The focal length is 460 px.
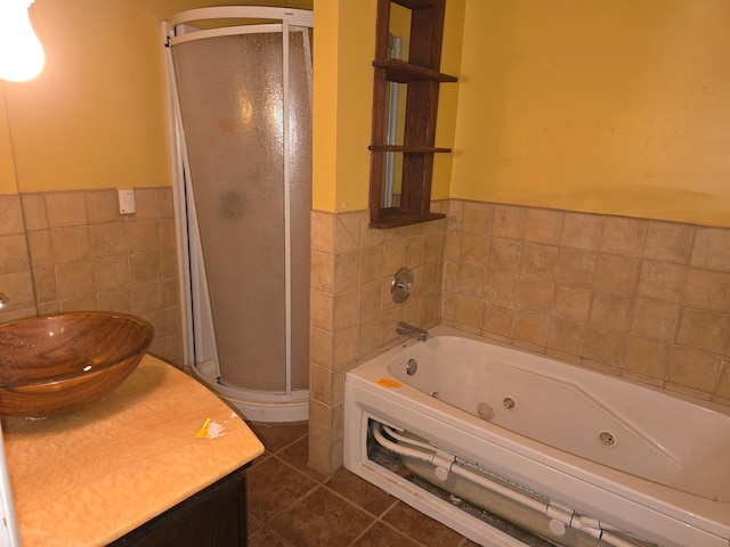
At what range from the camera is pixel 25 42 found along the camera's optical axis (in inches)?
24.8

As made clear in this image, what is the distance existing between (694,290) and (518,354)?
2.38 feet

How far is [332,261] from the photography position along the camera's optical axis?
1701 mm

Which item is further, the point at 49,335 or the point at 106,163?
the point at 106,163

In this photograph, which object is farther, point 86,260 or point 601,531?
point 86,260

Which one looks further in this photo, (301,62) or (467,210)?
(467,210)

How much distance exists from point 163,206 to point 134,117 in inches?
17.2

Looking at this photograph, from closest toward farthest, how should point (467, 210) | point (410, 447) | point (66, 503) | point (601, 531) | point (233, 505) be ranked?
point (66, 503) → point (233, 505) → point (601, 531) → point (410, 447) → point (467, 210)

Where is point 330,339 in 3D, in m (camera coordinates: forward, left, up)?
(1.79, 0.13, -0.25)

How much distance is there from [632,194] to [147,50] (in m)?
2.22

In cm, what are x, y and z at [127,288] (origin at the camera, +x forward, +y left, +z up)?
(230, 118, -8)

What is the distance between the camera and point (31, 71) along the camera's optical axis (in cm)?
65

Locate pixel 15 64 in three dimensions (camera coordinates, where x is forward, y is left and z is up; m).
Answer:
(0.63, 0.48, 0.29)

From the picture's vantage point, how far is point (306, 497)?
1830mm

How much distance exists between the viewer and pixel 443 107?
210 cm

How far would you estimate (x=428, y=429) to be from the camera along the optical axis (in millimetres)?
1673

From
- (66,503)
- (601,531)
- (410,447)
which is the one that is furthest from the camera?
(410,447)

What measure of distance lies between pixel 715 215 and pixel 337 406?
158 cm

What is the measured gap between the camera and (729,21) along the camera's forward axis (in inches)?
60.6

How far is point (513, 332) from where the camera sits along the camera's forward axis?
2203 mm

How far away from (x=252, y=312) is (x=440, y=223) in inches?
39.7

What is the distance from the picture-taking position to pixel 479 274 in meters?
2.26

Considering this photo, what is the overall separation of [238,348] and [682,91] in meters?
2.14
